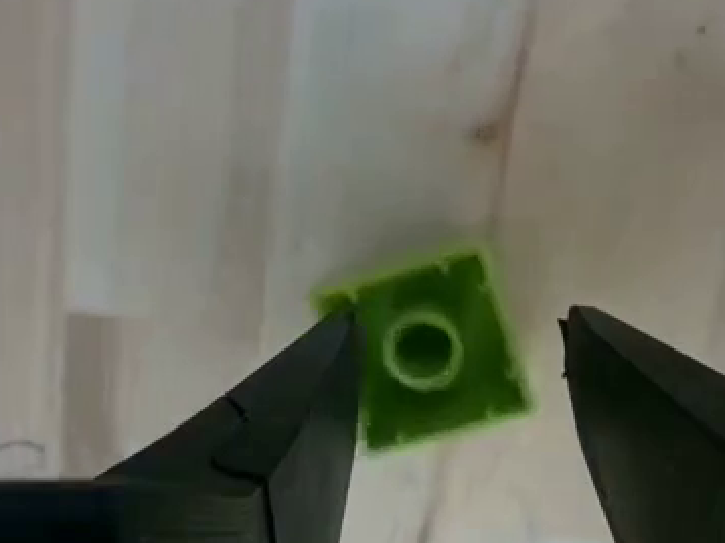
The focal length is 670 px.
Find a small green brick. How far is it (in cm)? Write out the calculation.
Position in the image: (444, 385)
Edge pixels: (398, 269), (447, 432)
Size in pixels = sqrt((447 - 398)^2 + (432 - 269)^2) = 170 px
Physical size: about 3.2 cm
Depth = focal length * physical size / size in pixels = 670 * 3.2 / 170 = 12.6 cm
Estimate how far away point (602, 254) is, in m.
0.133
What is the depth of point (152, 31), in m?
0.133
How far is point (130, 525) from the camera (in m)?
0.037
